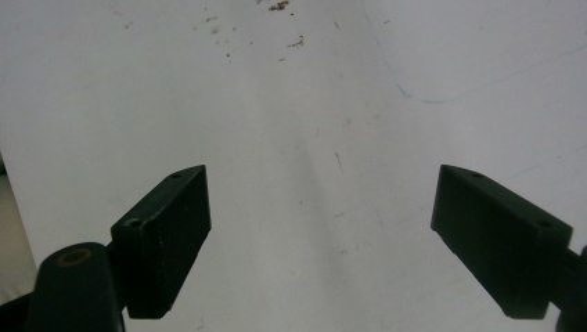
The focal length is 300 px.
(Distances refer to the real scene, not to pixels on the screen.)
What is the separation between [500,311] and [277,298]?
0.539 ft

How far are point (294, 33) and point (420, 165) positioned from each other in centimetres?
13.9

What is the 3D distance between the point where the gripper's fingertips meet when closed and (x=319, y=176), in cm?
11.3

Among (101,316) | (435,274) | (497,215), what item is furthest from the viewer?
(435,274)

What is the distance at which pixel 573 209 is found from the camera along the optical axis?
0.225 metres

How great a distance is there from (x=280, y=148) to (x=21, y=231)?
20.4cm

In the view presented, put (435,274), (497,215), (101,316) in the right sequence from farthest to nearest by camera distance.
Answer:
(435,274) > (497,215) > (101,316)

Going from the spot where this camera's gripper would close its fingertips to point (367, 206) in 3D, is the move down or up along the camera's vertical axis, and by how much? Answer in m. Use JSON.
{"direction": "down", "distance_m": 0.024}

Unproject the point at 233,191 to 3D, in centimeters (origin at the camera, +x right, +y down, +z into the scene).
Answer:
(-4.4, 1.9, 22.4)

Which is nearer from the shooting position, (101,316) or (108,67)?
(101,316)

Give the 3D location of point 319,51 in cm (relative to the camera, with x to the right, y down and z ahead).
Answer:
(2.0, -8.8, 23.1)

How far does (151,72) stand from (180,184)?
182 millimetres

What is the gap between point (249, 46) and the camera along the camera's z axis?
0.231 metres

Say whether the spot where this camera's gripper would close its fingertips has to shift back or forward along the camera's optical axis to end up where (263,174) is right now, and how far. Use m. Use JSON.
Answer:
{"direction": "forward", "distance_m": 0.113}

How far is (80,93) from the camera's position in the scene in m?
0.229

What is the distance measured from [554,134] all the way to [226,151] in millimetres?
250

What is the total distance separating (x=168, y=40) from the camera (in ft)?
0.760

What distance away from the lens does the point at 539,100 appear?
0.230 metres

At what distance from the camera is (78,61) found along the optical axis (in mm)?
231

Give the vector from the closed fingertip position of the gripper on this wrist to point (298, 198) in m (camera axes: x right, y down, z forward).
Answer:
(-0.005, 0.018, 0.112)

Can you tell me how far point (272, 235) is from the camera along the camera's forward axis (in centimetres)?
22.2

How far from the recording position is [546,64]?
0.232 meters

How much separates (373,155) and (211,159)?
0.399 ft

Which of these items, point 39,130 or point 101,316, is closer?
point 101,316

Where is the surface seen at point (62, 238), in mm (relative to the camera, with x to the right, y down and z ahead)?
(-171, 54, 222)

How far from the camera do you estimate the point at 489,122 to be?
229 mm

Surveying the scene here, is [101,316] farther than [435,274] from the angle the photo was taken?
No
